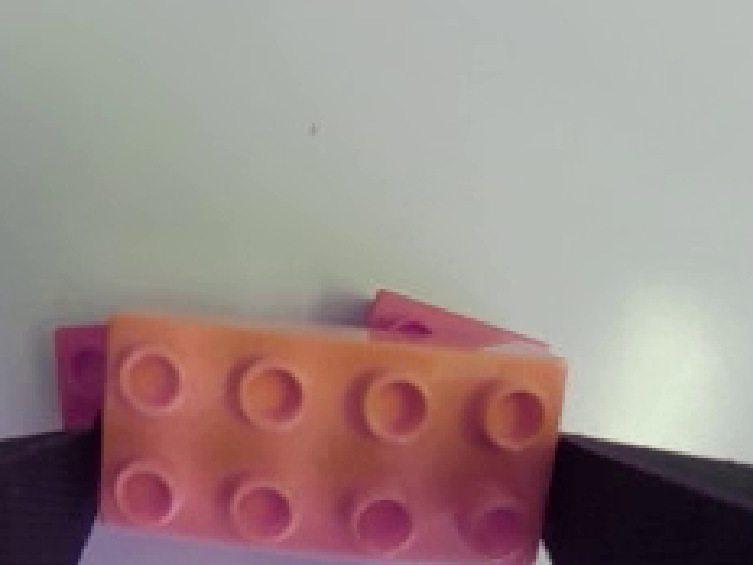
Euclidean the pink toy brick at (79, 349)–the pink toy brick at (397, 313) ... 0.057 meters
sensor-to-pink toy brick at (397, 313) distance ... 0.134 meters
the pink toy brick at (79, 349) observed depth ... 0.121 meters
